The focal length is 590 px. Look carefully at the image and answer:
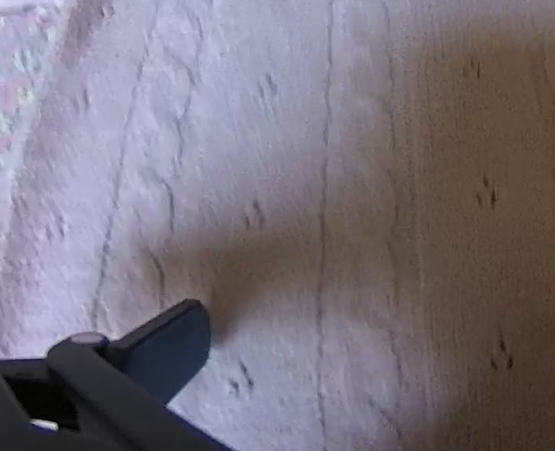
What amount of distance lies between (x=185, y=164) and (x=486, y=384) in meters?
0.108

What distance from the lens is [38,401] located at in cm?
9.3

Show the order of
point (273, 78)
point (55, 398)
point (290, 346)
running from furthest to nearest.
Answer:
point (273, 78)
point (290, 346)
point (55, 398)

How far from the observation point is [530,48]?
180mm

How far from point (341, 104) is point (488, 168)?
50 mm

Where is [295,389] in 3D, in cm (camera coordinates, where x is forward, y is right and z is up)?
(14.1, 0.3, -4.0)

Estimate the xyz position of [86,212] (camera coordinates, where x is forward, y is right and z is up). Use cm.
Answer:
(17.7, -6.0, 0.3)

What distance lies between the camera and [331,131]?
0.579 ft

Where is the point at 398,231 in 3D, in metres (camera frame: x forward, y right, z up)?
(0.157, 0.032, -0.002)

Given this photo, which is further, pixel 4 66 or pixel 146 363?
pixel 4 66

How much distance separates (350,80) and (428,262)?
68 mm

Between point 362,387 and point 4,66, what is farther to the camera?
point 4,66

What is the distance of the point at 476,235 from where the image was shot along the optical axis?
0.152m

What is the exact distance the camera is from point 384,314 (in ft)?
0.480

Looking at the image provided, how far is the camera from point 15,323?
162 millimetres

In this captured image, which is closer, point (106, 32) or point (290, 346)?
point (290, 346)

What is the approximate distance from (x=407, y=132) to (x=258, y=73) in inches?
2.18

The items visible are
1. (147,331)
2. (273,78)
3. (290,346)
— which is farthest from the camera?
(273,78)

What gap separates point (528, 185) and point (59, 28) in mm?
190

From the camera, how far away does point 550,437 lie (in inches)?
4.85

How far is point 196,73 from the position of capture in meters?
0.198

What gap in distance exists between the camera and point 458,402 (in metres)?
0.132

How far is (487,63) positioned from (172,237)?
0.115 metres
